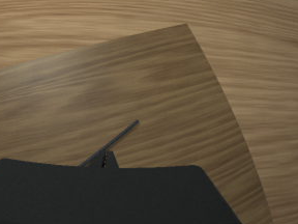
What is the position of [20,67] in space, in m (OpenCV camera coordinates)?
(-0.159, -0.051, 0.233)

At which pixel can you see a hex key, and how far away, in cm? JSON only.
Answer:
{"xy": [108, 144], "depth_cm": 20.8}

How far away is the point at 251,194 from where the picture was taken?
0.202 meters

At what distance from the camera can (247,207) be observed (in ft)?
0.646

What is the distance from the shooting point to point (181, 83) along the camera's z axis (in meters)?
0.240

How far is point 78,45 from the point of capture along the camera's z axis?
0.819 ft

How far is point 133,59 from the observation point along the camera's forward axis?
0.247 metres

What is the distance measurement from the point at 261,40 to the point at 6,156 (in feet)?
1.152

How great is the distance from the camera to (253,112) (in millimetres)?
234

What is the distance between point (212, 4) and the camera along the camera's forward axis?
291 mm

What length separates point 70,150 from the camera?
0.676 ft

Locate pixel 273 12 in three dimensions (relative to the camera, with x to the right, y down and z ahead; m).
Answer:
(0.215, -0.152, 0.299)
